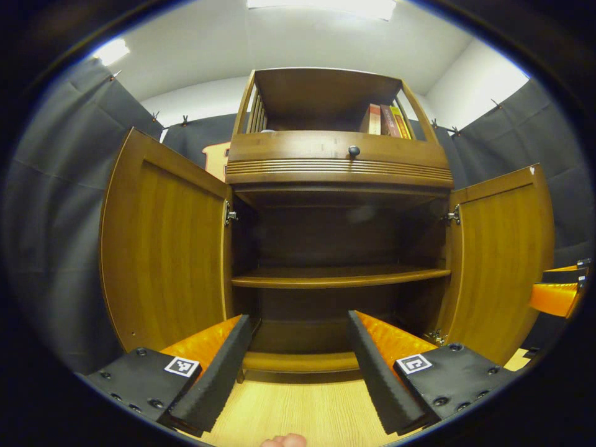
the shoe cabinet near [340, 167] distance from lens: 41.1 cm
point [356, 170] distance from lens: 40.9 cm
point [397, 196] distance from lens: 45.0 cm
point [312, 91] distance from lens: 67.5 cm
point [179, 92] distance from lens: 147.1 cm
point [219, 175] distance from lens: 92.2 cm
